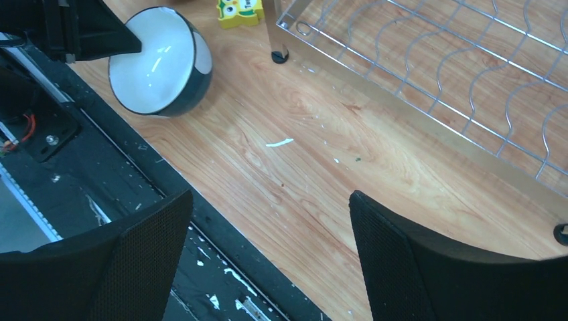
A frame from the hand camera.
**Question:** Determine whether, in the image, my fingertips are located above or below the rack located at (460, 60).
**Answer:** below

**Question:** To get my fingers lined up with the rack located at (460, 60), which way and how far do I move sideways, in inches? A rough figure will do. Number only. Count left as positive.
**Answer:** -9

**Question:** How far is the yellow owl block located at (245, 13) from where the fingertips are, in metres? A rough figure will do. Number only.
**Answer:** 0.32

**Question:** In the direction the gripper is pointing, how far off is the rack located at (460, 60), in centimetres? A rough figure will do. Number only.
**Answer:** 25

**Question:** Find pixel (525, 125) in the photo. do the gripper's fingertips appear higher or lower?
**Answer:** lower

